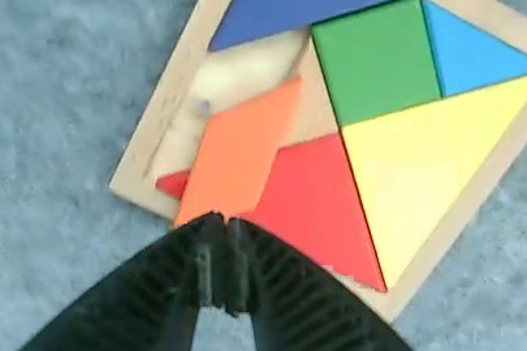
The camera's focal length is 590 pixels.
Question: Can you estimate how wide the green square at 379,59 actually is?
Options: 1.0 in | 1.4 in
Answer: 1.4 in

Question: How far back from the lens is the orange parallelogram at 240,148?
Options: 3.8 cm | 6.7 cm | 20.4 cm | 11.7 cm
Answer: 20.4 cm

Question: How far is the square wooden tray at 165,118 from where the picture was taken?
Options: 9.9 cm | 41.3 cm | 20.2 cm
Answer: 20.2 cm

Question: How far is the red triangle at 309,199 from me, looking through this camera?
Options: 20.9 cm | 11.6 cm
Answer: 20.9 cm

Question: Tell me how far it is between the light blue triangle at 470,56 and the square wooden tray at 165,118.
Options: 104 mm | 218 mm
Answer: 104 mm

